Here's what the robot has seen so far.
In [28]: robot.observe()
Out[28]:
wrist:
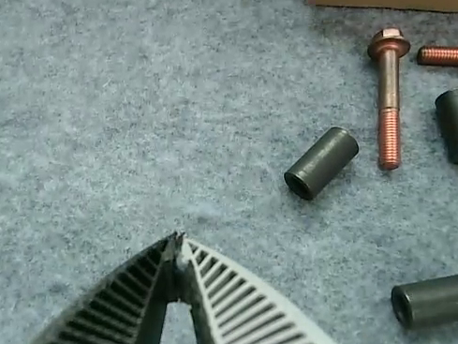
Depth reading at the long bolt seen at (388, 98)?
221 mm

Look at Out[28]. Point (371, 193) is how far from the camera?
208 mm

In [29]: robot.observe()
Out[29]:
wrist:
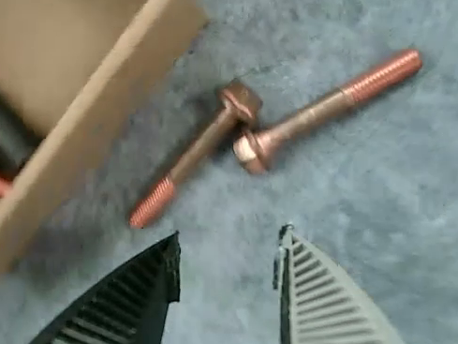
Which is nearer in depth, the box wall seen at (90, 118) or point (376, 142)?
the box wall seen at (90, 118)

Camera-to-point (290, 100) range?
169 mm

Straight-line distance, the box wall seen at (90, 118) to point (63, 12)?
67 mm

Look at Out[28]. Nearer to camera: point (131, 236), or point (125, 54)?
point (131, 236)

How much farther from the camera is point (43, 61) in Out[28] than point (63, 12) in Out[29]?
70 mm

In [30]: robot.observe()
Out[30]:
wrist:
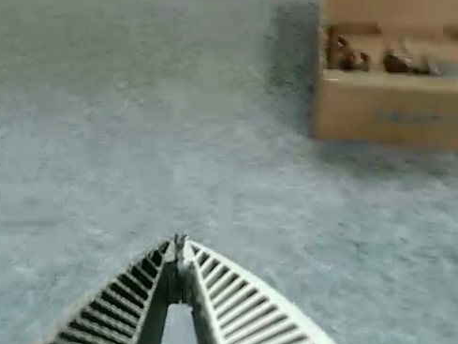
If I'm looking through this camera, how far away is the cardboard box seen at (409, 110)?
262 mm

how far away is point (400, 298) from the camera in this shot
218 mm

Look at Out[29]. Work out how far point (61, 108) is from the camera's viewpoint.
179 mm

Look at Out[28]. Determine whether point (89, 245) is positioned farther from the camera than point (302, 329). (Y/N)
Y

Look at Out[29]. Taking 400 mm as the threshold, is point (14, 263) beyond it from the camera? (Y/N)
N

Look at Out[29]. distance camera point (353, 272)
175 mm

